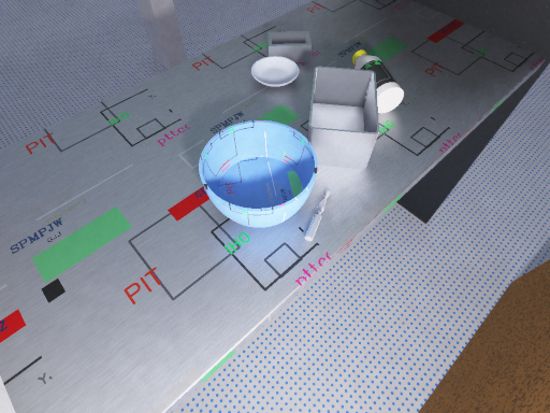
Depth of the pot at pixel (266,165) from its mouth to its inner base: 6.4 centimeters
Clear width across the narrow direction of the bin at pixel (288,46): 4.0 centimeters
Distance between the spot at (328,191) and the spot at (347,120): 17.3 centimeters
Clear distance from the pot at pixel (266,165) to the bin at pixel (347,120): 1.3 centimeters
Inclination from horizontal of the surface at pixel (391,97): 90 degrees
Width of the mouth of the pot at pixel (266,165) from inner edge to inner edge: 15.8 centimeters
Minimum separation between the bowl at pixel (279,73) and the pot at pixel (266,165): 16.1 centimeters
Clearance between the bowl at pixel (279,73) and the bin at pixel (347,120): 5.8 centimeters
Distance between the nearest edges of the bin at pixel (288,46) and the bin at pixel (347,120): 13.4 centimeters
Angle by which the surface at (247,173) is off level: 0 degrees
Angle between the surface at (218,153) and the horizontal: 80 degrees
